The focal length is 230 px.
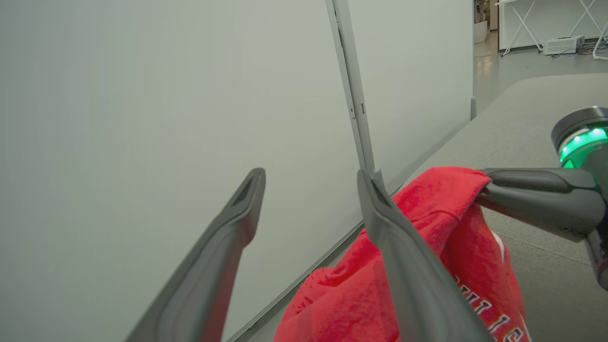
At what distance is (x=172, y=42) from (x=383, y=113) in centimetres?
70.4

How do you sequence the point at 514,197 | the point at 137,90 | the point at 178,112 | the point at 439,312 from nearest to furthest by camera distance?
1. the point at 439,312
2. the point at 514,197
3. the point at 137,90
4. the point at 178,112

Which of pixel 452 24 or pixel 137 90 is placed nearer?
pixel 137 90

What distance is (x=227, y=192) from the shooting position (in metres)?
0.56

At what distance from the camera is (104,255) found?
426 mm

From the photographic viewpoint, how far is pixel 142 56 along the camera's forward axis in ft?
1.33

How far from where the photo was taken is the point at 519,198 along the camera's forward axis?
0.13 meters

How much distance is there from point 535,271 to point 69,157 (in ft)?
2.60

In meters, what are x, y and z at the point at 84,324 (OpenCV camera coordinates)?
(-0.434, 0.319, 0.419)

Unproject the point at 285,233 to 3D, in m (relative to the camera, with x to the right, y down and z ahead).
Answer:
(-0.057, 0.213, 0.691)

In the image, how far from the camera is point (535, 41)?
2763 mm

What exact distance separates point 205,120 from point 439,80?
1059mm

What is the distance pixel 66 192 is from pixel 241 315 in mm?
523

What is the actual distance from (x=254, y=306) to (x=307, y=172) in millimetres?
425

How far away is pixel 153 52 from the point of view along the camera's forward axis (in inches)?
16.31

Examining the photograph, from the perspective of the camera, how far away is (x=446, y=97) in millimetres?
1135

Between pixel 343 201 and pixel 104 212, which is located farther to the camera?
pixel 343 201

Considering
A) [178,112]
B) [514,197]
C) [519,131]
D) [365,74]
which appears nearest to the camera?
[514,197]

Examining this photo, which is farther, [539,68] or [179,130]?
[539,68]

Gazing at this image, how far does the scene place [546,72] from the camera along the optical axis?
2143 millimetres

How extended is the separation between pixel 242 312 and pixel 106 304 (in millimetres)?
333

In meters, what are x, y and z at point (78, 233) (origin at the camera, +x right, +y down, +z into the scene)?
(-0.410, 0.130, 0.395)

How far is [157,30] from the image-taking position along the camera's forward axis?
0.41 m
